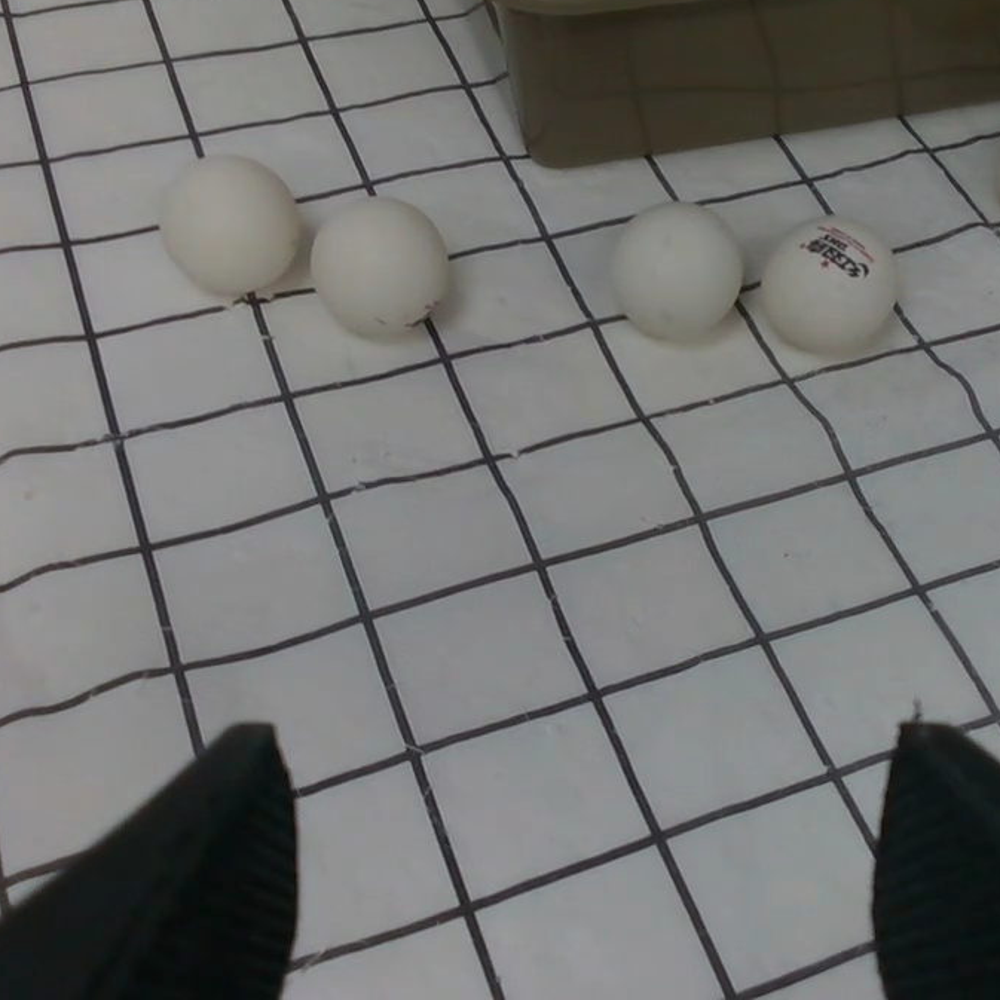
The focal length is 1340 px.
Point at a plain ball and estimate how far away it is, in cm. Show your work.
Location: (229, 207)
Endpoints: (179, 173), (281, 275)
Span in the image = sqrt((281 - 179)^2 + (275 - 173)^2) = 144 px
True span: about 4.1 cm
Depth = focal length * true span / span in the image = 1340 * 4.1 / 144 = 38.2 cm
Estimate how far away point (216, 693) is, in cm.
33.6
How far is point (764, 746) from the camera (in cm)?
34.0
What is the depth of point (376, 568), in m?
0.361
